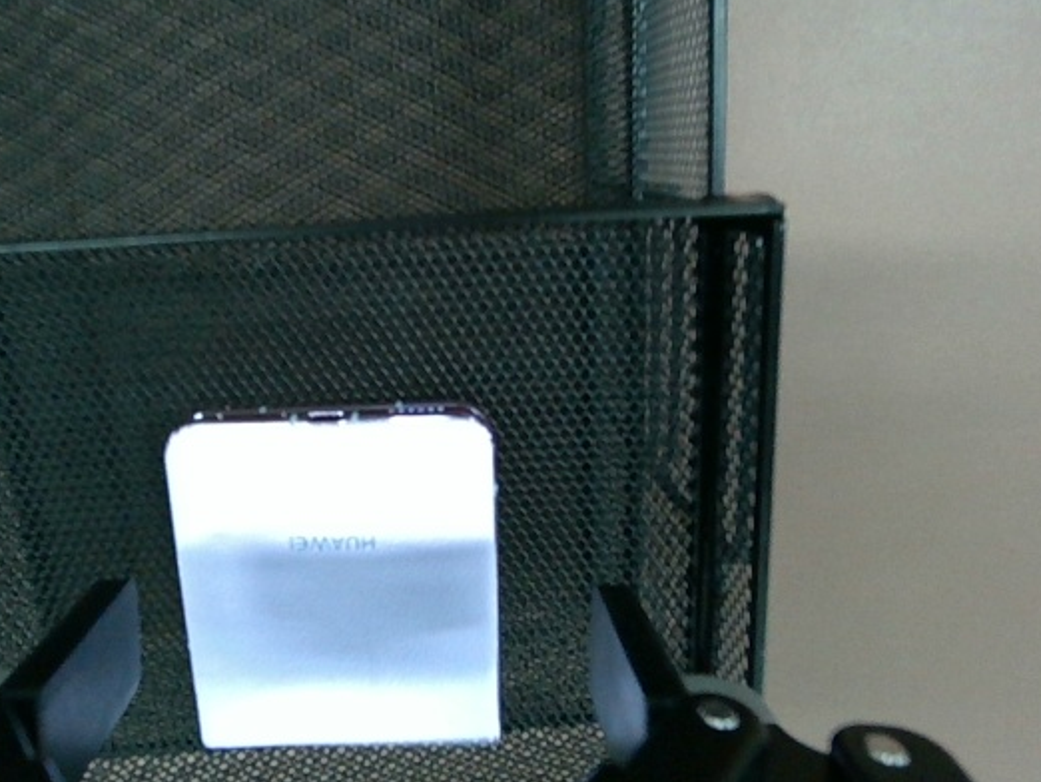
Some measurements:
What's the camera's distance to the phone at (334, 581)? 17.9 cm
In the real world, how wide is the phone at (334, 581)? 7.4 cm
